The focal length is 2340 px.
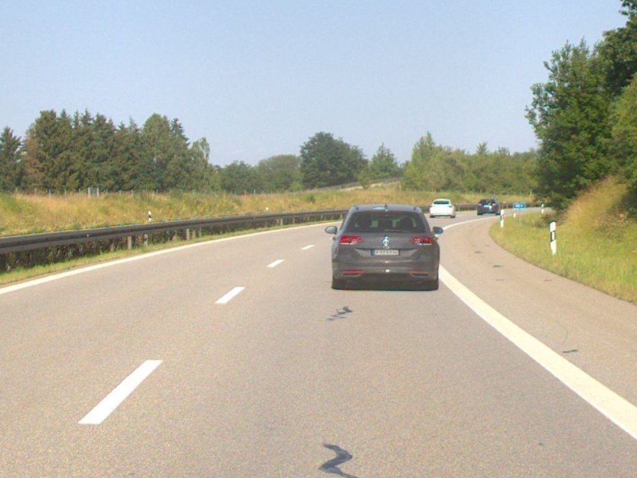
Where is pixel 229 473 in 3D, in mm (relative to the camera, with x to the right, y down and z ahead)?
(-493, 1289, 12967)

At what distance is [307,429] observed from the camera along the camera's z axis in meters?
15.5

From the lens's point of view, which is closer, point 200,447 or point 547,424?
point 200,447

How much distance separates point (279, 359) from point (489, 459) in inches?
323

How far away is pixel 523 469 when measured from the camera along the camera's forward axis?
44.1 feet

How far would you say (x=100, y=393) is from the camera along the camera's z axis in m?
18.0

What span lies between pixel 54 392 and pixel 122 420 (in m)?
2.19

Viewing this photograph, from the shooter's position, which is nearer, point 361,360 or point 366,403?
point 366,403

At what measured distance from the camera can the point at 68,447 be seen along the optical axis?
1420 centimetres

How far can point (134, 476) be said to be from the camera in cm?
1276

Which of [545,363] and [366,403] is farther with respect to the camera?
[545,363]

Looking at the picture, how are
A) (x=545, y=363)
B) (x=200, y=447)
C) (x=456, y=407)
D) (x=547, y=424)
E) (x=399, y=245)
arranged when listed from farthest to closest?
(x=399, y=245)
(x=545, y=363)
(x=456, y=407)
(x=547, y=424)
(x=200, y=447)

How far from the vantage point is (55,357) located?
71.5ft

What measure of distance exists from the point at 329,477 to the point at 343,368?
8.00 meters

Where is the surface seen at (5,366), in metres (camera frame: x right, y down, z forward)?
(-2.76, 1.12, 20.60)

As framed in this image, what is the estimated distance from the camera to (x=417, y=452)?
1412 centimetres

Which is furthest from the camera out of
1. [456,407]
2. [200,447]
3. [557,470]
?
[456,407]

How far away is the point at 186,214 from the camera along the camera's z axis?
75.5 meters

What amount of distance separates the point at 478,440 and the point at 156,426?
2.17m

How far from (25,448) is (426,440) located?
101 inches

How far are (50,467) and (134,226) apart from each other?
47992mm

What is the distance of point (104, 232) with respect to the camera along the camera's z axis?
5633cm

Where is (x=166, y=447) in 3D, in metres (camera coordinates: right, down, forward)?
(-0.93, 1.26, 14.26)
